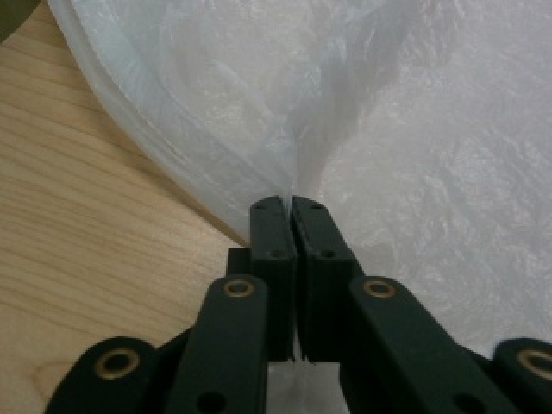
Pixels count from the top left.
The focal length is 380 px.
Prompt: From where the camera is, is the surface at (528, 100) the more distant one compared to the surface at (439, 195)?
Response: Yes

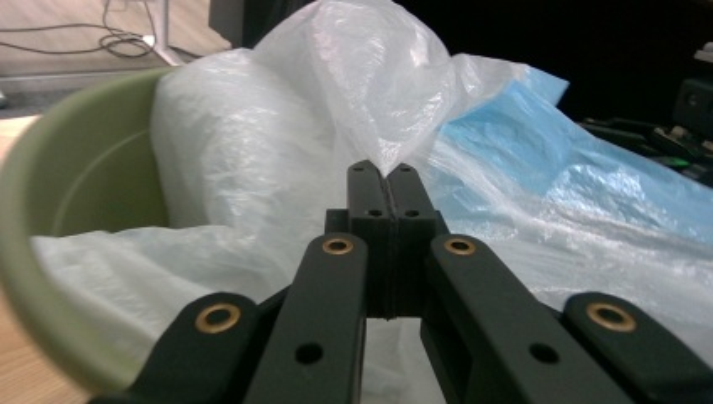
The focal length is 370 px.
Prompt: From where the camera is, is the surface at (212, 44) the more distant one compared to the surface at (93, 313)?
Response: Yes

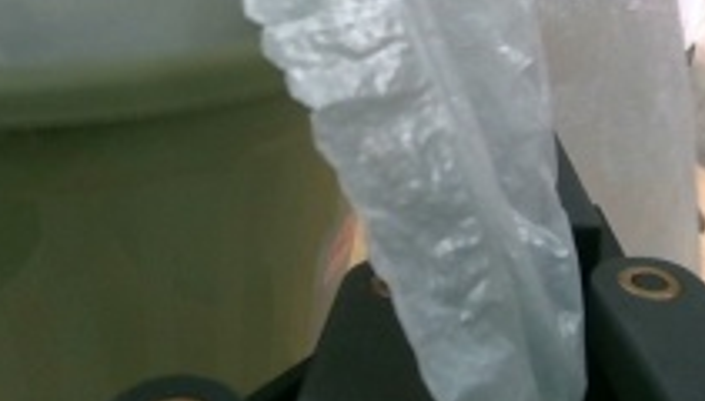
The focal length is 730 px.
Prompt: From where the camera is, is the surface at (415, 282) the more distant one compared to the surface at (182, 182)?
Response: No

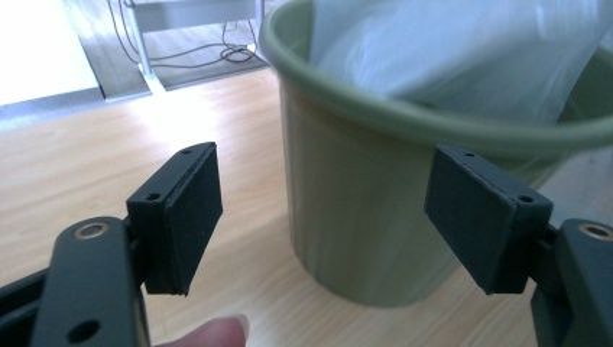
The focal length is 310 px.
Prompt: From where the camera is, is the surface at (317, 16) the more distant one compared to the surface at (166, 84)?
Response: No

